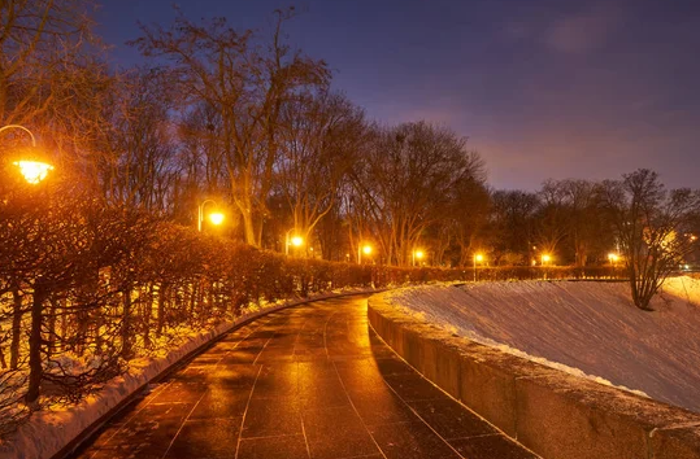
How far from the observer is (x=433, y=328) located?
287 inches

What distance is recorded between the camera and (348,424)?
4518mm

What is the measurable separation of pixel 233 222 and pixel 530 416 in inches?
1422

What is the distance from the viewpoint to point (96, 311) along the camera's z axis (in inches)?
214

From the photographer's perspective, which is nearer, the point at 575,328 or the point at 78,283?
the point at 78,283

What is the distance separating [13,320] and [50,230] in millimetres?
866

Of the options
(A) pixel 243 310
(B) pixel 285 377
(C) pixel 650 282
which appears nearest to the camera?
(B) pixel 285 377

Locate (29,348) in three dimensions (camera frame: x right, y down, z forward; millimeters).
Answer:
(-3064, 1136, 4513)

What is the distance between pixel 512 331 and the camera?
854 inches

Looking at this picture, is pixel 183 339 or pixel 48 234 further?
pixel 183 339

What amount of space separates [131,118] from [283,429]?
8.88m

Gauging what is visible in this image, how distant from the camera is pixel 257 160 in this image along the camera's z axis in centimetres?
2396

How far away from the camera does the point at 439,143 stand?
121 ft

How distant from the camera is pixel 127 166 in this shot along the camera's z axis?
26589mm

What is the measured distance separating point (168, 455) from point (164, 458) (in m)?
0.05

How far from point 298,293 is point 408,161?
18.9 metres

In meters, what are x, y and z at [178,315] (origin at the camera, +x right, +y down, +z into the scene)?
(-3.16, 1.59, 8.70)

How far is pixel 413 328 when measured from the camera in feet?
23.6

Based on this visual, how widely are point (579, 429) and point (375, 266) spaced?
30241mm

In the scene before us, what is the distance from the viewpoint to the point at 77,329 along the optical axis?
17.2ft

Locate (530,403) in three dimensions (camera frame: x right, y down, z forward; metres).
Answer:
(1.43, 1.38, 3.72)

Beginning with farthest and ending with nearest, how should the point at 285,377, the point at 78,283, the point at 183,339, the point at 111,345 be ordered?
the point at 183,339, the point at 285,377, the point at 111,345, the point at 78,283

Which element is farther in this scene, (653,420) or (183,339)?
(183,339)
